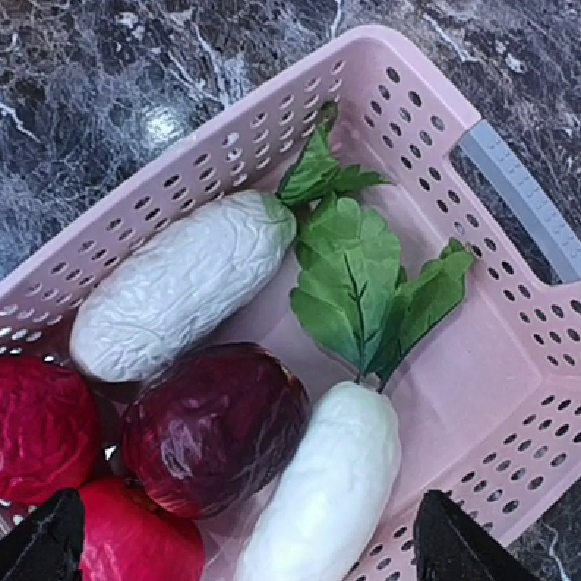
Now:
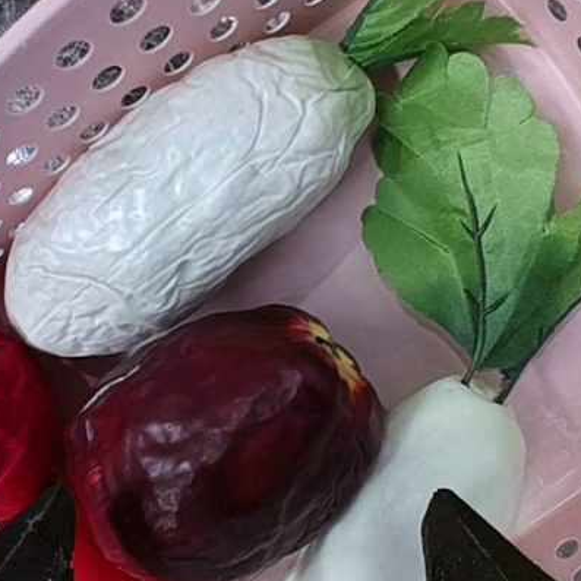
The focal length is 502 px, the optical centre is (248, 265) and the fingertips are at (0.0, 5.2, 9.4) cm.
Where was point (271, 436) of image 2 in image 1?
[250, 399]
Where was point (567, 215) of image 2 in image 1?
[409, 283]
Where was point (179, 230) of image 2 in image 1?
[193, 299]
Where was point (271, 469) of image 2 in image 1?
[251, 417]
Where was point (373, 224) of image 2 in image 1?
[297, 298]
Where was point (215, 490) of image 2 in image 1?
[223, 429]
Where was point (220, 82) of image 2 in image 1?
[214, 219]
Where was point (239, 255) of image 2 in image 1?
[223, 314]
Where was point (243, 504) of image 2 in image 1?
[237, 436]
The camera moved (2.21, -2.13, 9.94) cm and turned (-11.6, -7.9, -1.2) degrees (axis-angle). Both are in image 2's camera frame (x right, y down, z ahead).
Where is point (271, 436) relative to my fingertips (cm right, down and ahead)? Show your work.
Same point in image 1: (250, 399)
Lens distortion: small
With the camera's turn undone = (250, 399) rotated by (11.6, 7.9, 1.2) degrees = (317, 296)
Disparity in y = 296 - 436 = -140 px
Pixels from centre = 296 - 265 = 31 px
Depth = (focal length × move down - pixels from centre × move ahead) / disparity = (502 × (-2.13) - 31 × 9.94) / (-140) = (-1069.26 - 308.14) / (-140) = -1377.4 / (-140) = 9.8 cm
Right of the camera = (x - centre x) × depth / focal length = (271 - 248) × 9.8 / 502 = 0.4 cm
Down from the camera = (y - centre y) × depth / focal length = (436 - 265) × 9.8 / 502 = 3.3 cm
Offset = (right, down, depth) - fingertips = (0.4, 3.3, 9.8) - (0.0, 5.2, 9.4) = (0.4, -1.9, 0.4) cm
Is that point where the fingertips would close? maybe
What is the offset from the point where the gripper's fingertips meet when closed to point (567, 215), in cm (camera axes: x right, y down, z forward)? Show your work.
Same point in image 1: (409, 283)
Lens distortion: too large to triangulate
Depth ≈ 12.1 cm
Right of the camera ≈ 8.9 cm
Down from the camera ≈ -1.4 cm
Offset = (right, down, depth) - fingertips = (8.9, -1.4, 12.1) - (0.0, 5.2, 9.4) = (8.9, -6.6, 2.7) cm
Is that point where the fingertips would close? no
